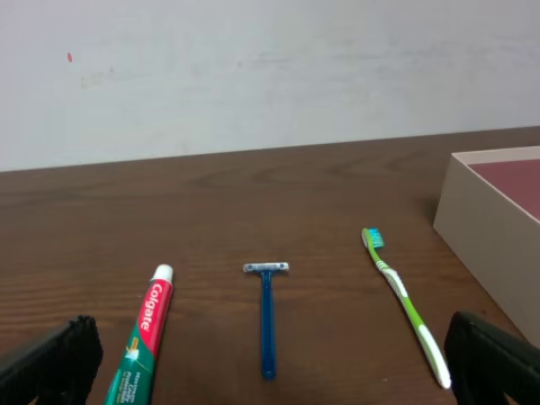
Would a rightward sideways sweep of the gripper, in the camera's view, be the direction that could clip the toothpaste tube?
No
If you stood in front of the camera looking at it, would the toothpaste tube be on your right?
Yes
